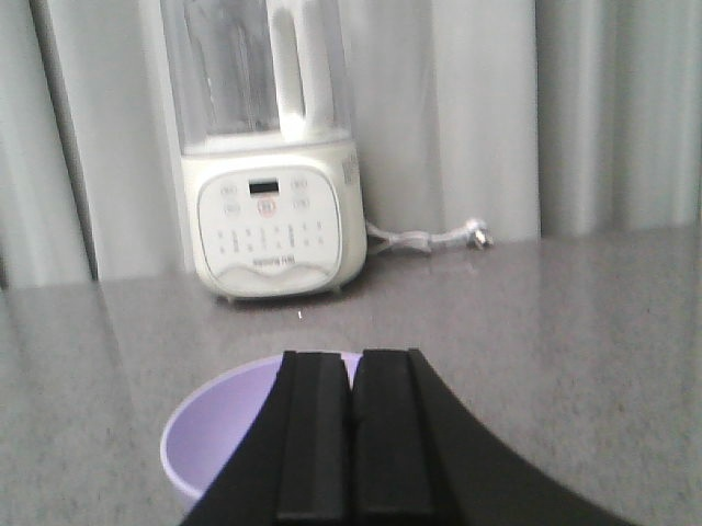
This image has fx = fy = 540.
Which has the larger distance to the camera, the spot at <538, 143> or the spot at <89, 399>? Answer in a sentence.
In terms of distance to the camera, between the spot at <538, 143> and the spot at <89, 399> the larger belongs to the spot at <538, 143>.
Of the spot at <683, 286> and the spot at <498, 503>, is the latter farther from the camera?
no
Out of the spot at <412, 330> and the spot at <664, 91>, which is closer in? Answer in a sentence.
Of the spot at <412, 330> and the spot at <664, 91>, the shallower in depth is the spot at <412, 330>.
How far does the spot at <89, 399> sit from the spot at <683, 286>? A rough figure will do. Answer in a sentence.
From the spot at <683, 286> to the spot at <89, 399> it is 0.56 m.
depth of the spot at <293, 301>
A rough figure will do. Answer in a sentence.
In camera coordinates, the spot at <293, 301> has a depth of 0.61 m.
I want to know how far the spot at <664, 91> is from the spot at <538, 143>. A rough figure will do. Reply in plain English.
Straight-line distance, the spot at <664, 91> to the spot at <538, 143>: 0.18 m.
